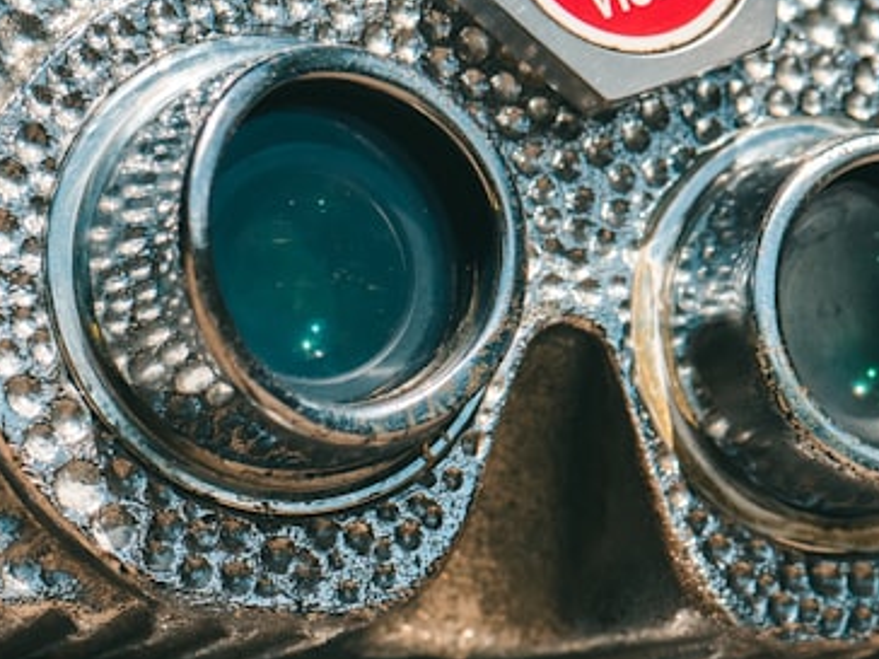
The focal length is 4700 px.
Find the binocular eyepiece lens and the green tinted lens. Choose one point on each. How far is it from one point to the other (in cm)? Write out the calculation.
Binocular eyepiece lens: pixel (283, 266), depth: about 51.7 cm
Green tinted lens: pixel (332, 249), depth: about 51.9 cm
Gap in the image plane: about 0.5 cm
Depth gap = 51.9 - 51.7 = 0.2 cm
Total distance = sqrt(gap in the image plane^2 + depth gap^2) = sqrt(0.5^2 + 0.2^2) = 0.5 cm
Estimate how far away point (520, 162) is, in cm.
53.3
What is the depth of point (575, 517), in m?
0.546
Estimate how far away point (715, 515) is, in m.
0.539
